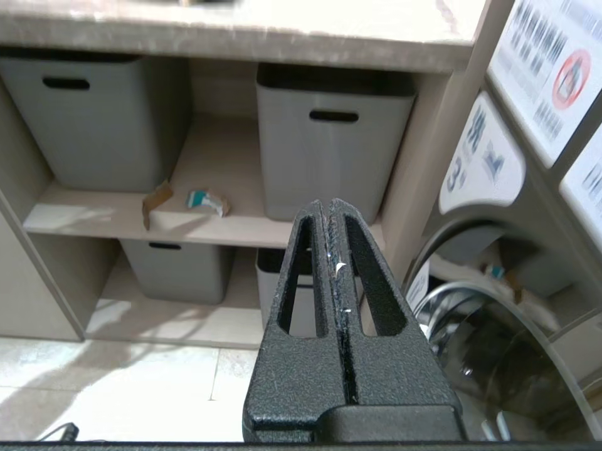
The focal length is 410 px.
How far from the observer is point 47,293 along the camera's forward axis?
89.0cm

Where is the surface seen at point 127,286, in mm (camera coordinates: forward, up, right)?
(1133, -172, -492)

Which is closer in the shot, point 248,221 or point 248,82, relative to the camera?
point 248,221

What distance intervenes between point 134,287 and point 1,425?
424 millimetres

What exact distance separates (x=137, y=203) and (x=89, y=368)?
48.2 centimetres

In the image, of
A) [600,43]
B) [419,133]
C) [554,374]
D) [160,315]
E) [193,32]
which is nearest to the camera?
[600,43]

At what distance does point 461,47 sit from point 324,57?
153 mm

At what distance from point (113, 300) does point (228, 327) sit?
330 millimetres

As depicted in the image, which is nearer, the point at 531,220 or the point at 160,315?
the point at 531,220

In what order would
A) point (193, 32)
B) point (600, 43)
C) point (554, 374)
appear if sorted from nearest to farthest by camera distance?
point (600, 43)
point (554, 374)
point (193, 32)

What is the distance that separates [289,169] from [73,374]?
0.768 m

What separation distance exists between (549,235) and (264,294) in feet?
2.289

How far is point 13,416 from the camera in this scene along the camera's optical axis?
3.024 ft

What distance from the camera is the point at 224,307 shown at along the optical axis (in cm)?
111.2

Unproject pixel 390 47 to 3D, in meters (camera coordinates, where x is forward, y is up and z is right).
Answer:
(0.459, 0.201, 0.100)

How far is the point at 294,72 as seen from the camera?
67.3cm

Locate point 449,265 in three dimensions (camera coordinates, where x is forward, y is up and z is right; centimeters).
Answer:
(46.7, -4.5, 16.8)

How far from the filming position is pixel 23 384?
38.05 inches

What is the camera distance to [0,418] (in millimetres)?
919

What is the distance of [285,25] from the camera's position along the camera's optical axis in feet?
1.487

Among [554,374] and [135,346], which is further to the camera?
[135,346]

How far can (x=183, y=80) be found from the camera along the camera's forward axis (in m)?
0.910

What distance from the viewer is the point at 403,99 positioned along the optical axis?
0.605 meters
